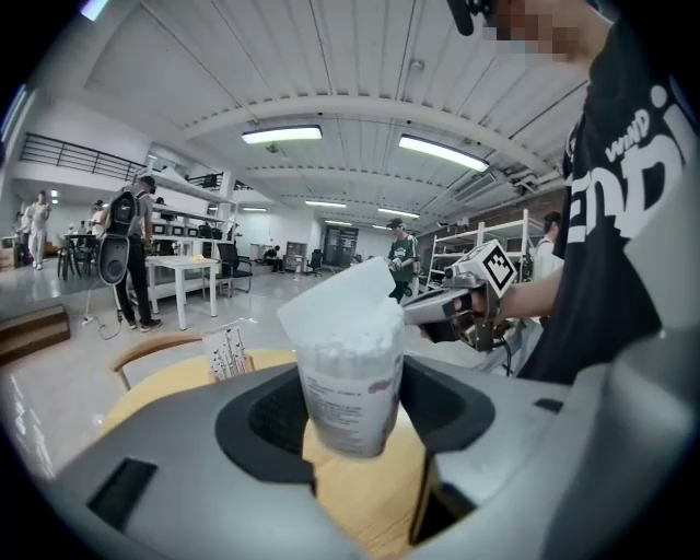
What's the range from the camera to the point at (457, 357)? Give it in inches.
around 74.5 inches
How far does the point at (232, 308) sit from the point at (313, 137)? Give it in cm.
around 273.8 centimetres
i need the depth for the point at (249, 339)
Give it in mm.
around 1624 millimetres
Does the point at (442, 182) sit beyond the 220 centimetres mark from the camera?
yes
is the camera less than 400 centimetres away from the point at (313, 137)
yes
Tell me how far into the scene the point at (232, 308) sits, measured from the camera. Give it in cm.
around 222.0 centimetres
